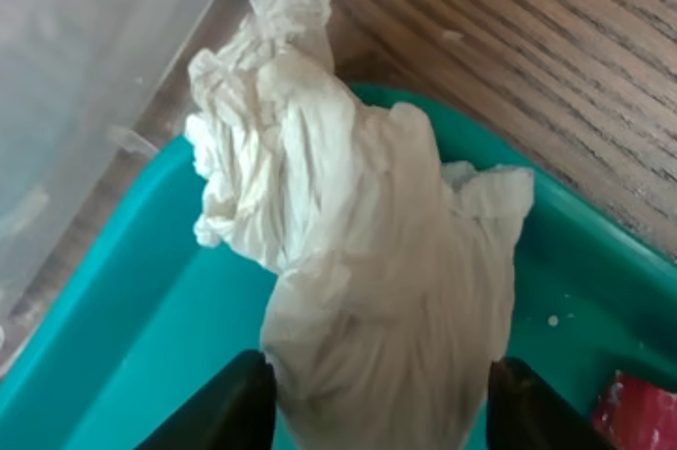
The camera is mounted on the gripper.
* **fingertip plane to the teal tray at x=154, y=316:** 35 mm.
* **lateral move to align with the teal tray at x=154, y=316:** Left by 50 mm.
